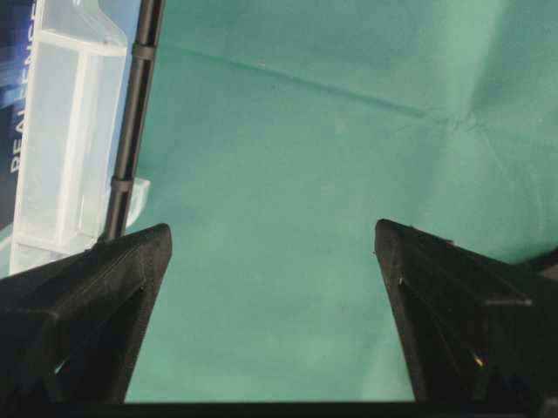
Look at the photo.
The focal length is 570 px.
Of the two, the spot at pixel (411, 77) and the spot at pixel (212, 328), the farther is the spot at pixel (212, 328).
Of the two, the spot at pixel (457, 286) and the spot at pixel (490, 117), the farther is the spot at pixel (490, 117).
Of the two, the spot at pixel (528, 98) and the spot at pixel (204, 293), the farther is the spot at pixel (204, 293).
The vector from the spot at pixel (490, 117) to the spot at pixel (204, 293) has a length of 206 mm.
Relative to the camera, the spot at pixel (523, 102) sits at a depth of 319 mm.
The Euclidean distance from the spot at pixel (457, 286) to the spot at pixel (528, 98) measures 253 mm.
